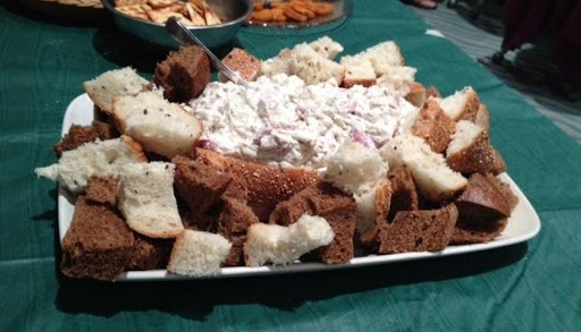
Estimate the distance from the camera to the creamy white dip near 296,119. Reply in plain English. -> The z-distance from the camera to the creamy white dip near 296,119 is 71.0 centimetres.
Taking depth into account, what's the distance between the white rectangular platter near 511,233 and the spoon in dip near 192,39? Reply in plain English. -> The vector from the white rectangular platter near 511,233 to the spoon in dip near 192,39 has a length of 33.1 centimetres.
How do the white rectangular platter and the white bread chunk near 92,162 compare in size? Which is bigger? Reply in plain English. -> In the comparison of the white rectangular platter and the white bread chunk near 92,162, the larger is the white rectangular platter.
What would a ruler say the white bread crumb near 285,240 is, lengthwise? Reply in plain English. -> The longest side of the white bread crumb near 285,240 is approximately 6.3 centimetres.
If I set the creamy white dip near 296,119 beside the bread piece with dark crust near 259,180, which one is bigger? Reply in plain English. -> The larger object between the creamy white dip near 296,119 and the bread piece with dark crust near 259,180 turns out to be the creamy white dip.
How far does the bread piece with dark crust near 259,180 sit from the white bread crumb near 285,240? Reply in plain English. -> The real-world distance between the white bread crumb near 285,240 and the bread piece with dark crust near 259,180 is approximately 7.3 centimetres.
